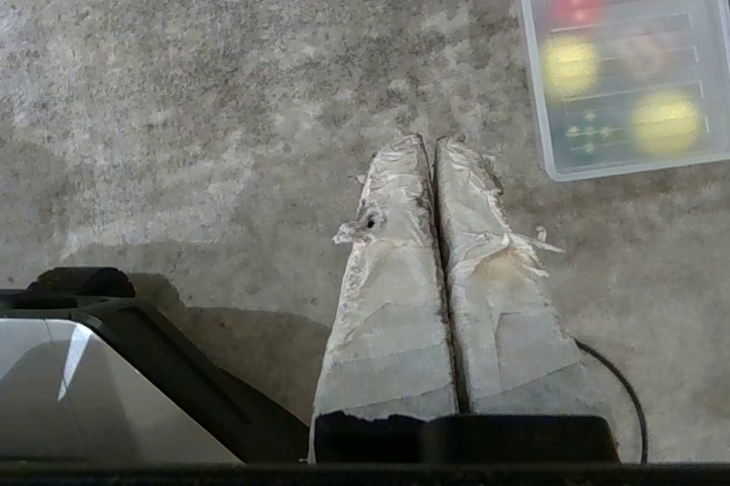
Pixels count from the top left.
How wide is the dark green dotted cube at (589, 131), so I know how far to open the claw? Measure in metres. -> 0.046 m.
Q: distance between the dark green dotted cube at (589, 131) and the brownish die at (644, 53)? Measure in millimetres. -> 93 mm.
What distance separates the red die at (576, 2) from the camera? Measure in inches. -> 20.9 in.
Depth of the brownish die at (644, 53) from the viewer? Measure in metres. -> 0.529 m.
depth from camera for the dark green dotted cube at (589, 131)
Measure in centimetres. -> 53.1 cm.
